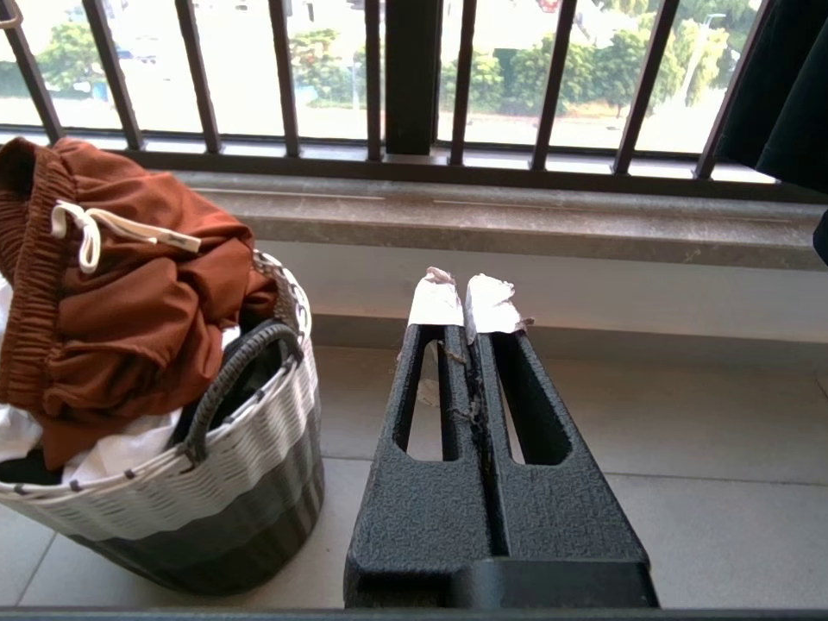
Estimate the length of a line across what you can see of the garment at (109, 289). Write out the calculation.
Real span ≈ 27.5 cm
Opposite edges: (37, 146), (171, 410)
Span in pixels = √((171 − 37)² + (410 − 146)²) = 296 px
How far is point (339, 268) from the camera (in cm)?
93.1
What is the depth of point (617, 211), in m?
0.888
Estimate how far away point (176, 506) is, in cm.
50.9
